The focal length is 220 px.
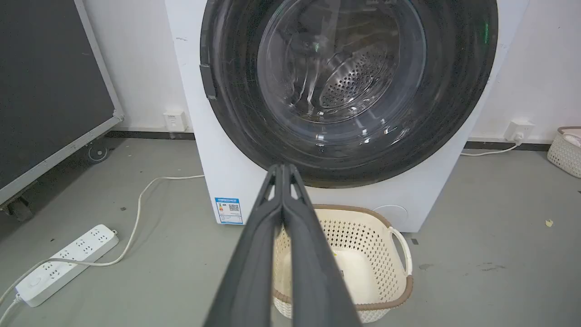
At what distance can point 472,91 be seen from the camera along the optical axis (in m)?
0.367

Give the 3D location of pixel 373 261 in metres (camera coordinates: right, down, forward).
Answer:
(0.222, 0.273, 0.575)

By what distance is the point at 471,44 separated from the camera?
334 mm

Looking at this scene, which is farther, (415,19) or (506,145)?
(506,145)

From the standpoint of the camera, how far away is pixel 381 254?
21.48 inches

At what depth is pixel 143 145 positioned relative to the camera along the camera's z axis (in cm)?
115.5

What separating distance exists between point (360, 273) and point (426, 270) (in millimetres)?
188

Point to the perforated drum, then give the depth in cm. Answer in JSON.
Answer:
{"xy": [358, 77], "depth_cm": 45.5}

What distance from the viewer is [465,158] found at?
40.25 inches

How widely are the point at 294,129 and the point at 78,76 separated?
3.092 feet

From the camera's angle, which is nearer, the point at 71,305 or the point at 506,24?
the point at 506,24

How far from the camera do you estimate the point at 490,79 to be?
0.397 m

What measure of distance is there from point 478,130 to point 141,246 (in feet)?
4.804

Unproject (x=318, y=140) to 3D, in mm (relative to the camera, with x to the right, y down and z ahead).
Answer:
(69, -40, 511)

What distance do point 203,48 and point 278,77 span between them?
0.147 m

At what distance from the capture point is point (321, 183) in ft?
1.655

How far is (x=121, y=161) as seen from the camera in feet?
3.403

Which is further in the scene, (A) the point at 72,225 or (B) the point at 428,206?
(A) the point at 72,225
